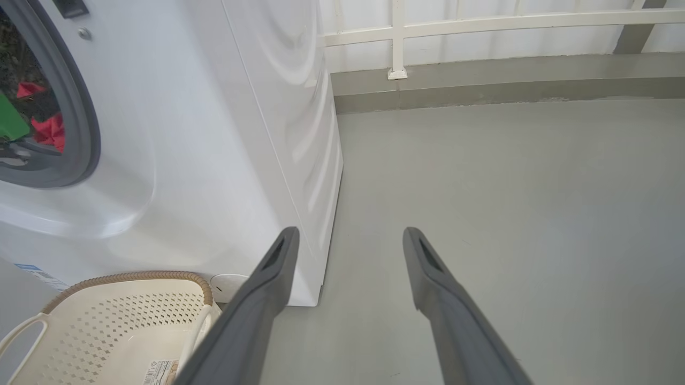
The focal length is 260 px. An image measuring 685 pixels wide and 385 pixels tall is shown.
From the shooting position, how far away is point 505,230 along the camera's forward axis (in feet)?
1.77

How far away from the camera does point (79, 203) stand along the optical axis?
1.094 ft

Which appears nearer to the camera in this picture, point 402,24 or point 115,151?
point 115,151

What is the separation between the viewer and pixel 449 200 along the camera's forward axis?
2.037ft

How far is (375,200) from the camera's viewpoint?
0.65 m

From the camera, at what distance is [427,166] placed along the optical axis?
722 mm

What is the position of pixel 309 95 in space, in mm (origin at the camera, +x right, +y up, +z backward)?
(-51, 191, -420)

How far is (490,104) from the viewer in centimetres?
90.9

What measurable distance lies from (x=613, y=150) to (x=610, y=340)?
563 millimetres

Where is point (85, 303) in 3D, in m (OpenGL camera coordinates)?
(-0.421, -0.148, -0.417)

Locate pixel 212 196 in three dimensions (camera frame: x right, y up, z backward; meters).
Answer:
(-0.134, 0.019, -0.272)

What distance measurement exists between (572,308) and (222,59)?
586 millimetres

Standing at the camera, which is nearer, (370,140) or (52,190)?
(52,190)

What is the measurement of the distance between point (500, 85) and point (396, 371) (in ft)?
3.07

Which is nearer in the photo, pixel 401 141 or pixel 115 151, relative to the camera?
pixel 115 151

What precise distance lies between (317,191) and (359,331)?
0.818 ft

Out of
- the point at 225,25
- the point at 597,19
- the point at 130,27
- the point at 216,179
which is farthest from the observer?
the point at 597,19

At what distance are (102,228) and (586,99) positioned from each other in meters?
1.32

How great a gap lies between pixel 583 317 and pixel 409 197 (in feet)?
1.27

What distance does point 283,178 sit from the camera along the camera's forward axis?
1.021 ft

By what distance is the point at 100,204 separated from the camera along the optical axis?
32.9 centimetres

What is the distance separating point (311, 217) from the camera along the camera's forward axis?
0.42 meters

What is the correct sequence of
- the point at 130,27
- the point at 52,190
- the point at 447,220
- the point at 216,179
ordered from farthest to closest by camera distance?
1. the point at 447,220
2. the point at 52,190
3. the point at 216,179
4. the point at 130,27
